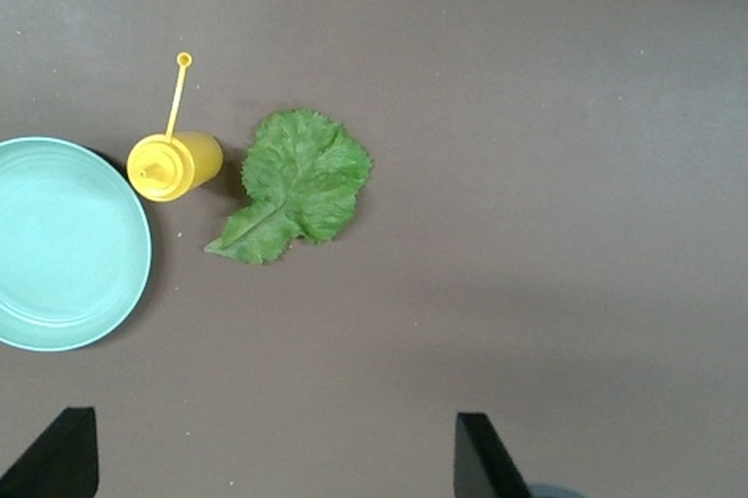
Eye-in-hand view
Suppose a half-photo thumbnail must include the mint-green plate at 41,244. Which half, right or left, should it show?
left
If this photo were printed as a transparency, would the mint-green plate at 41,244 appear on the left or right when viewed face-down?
right
